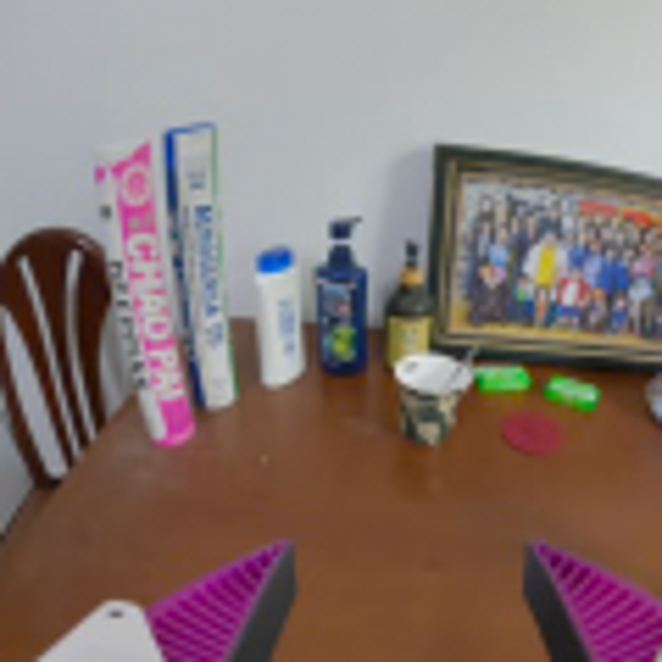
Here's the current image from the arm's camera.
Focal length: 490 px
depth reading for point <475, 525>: 49.9 centimeters
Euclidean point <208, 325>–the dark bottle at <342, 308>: 19.8 centimeters
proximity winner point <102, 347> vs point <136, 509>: point <136, 509>
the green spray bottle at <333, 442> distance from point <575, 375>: not visible
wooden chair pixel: <52, 342>
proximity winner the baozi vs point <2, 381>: no baozi in this image
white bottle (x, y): <280, 314>
